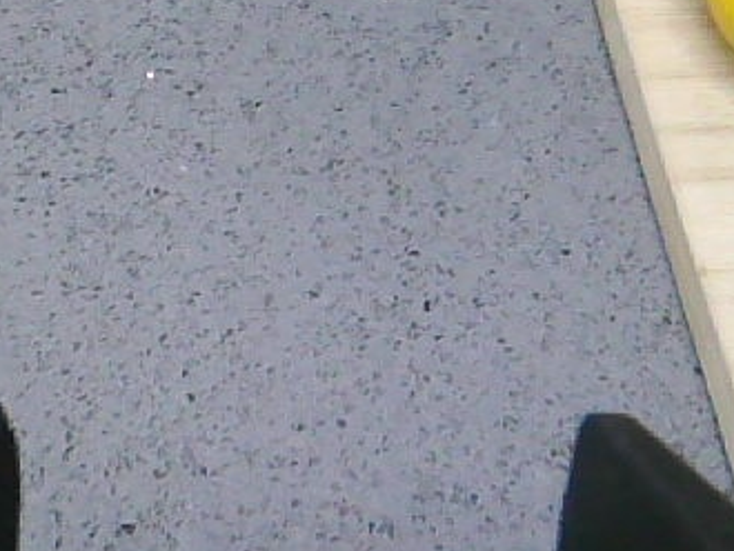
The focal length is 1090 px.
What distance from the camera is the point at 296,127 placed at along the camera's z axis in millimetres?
352

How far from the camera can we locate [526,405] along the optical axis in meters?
0.308

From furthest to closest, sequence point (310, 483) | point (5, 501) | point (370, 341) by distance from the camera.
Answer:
1. point (370, 341)
2. point (310, 483)
3. point (5, 501)

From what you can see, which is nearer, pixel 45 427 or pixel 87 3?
pixel 45 427

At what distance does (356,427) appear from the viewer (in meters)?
0.301

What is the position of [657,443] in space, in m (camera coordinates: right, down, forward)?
(0.028, 0.016, 0.113)

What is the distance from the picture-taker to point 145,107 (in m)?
0.352

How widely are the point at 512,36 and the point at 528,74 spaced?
0.69 inches

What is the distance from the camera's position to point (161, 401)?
11.82 inches

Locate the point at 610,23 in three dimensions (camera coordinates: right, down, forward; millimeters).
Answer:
(82, -85, 371)

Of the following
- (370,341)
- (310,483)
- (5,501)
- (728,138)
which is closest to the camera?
(5,501)

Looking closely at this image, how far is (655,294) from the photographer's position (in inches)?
12.97

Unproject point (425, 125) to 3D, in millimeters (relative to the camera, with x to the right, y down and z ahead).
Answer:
(19, -49, 356)

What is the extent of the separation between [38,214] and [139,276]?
0.127 feet

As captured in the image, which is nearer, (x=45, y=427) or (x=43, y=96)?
(x=45, y=427)

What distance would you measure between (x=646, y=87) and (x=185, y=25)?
0.155m

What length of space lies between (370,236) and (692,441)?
0.345ft

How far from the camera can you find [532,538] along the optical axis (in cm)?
28.9

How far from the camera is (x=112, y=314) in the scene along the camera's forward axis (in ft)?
1.024

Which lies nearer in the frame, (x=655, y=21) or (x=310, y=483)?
(x=310, y=483)

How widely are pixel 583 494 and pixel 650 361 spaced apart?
208 mm

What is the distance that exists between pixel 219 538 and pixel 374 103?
0.150 m

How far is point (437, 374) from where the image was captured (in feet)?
1.019
